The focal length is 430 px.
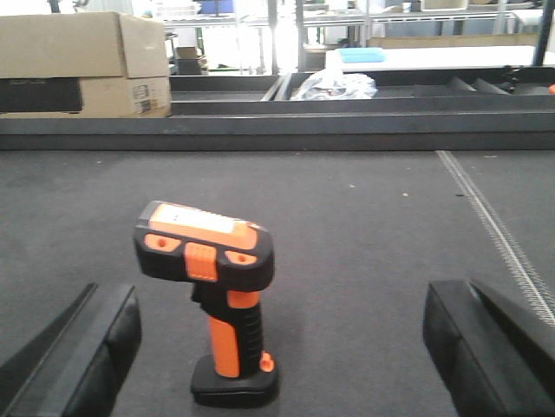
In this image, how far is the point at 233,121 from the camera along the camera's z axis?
927mm

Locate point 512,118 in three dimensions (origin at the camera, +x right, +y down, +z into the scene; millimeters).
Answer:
(468, -154, 866)

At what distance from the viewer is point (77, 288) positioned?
1.798 ft

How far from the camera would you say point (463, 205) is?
2.275 ft

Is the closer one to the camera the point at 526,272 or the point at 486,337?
the point at 486,337

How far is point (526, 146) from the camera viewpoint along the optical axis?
0.89 m

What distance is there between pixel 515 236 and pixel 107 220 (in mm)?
617

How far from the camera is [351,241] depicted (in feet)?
2.02

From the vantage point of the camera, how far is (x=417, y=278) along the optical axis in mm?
536

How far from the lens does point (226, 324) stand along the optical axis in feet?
1.15

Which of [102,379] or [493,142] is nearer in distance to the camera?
[102,379]

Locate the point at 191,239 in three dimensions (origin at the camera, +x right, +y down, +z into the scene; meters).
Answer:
(-0.061, 0.031, 0.303)

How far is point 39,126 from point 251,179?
534 mm

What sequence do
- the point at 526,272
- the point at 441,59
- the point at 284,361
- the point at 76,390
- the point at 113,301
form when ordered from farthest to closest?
the point at 441,59, the point at 526,272, the point at 284,361, the point at 113,301, the point at 76,390

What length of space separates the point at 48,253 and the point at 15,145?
53.0 cm

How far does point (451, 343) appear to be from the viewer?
0.307 ft

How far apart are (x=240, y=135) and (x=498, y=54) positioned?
1.76 m

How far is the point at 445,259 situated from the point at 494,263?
5.9 centimetres

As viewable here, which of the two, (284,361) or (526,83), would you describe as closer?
(284,361)

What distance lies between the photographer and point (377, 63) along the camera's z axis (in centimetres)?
204.7

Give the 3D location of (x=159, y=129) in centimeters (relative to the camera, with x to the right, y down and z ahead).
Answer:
(-25.9, -14.6, 95.4)

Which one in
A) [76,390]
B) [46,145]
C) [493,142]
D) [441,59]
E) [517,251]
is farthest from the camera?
[441,59]

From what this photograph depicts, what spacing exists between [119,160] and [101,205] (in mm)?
211
